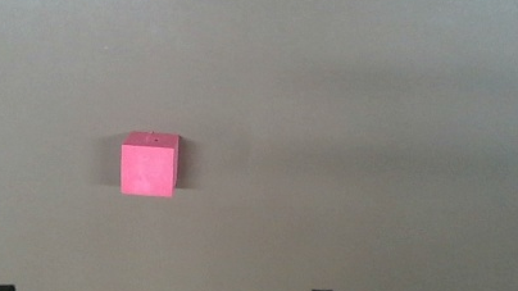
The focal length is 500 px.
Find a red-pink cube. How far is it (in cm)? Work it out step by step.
Position in the image: (149, 153)
Opposite edges: (146, 195), (151, 133)
Span in pixels = √((151 − 146)² + (195 − 133)²) = 62 px
Real span ≈ 7.6 cm
Depth = focal length × real span ÷ span in pixels = 500 × 7.6 ÷ 62 = 61.3 cm
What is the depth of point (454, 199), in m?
0.616
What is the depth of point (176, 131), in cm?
61.5
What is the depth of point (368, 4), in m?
0.568
